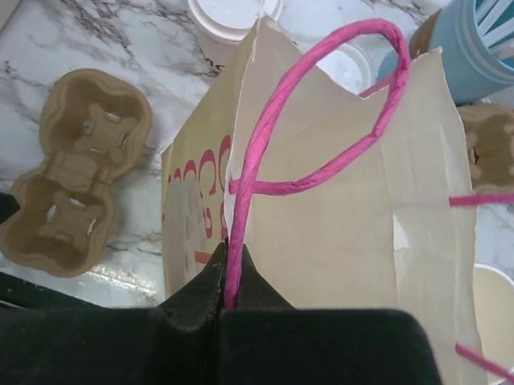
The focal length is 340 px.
Give me the fingertip distance to the brown cup carrier seen at (94,116). Measure in mm. Answer: About 317mm from the brown cup carrier seen at (94,116).
Distance the end effector must still advance to draw even with the white lid seen at (229,21) in mm? Answer: It's 233mm.
Exercise: find the lateral displacement from the fingertips to the white lid seen at (229,21). Measure in mm. Answer: 8mm to the left, approximately.
